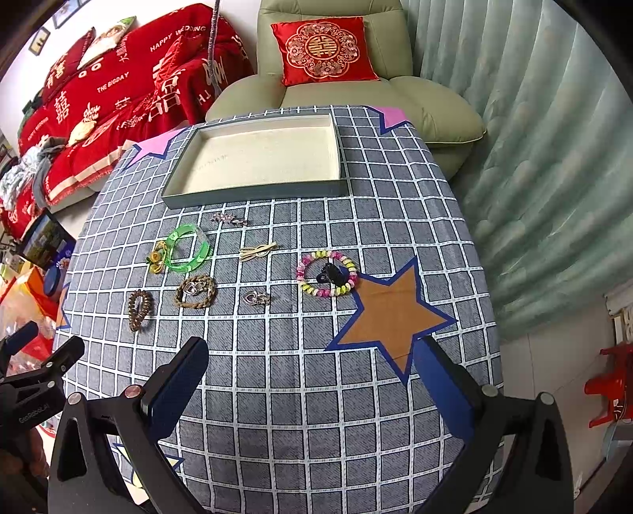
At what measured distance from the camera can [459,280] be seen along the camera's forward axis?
28.1cm

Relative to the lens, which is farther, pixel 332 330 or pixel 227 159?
pixel 227 159

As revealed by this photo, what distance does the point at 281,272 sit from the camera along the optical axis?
0.29 m

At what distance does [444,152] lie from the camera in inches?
26.56

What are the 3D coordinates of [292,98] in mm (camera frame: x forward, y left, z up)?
(710, 62, 613)

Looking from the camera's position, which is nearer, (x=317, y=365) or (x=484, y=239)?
(x=317, y=365)

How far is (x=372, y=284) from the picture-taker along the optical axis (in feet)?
0.94

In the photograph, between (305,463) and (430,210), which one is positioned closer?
(305,463)

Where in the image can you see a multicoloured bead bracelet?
(327, 274)

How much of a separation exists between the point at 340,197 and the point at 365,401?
27.3 centimetres

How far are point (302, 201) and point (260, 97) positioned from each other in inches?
23.19

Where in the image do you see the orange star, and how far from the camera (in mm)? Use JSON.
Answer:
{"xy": [392, 312], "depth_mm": 269}

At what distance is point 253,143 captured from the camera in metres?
0.41

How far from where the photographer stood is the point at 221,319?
273 millimetres

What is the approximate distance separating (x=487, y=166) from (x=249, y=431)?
958mm

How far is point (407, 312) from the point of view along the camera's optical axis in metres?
0.27

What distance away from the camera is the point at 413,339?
254 millimetres

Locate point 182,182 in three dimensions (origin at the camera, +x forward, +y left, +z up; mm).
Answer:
(376, 231, 159)

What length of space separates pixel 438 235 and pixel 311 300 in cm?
20.5
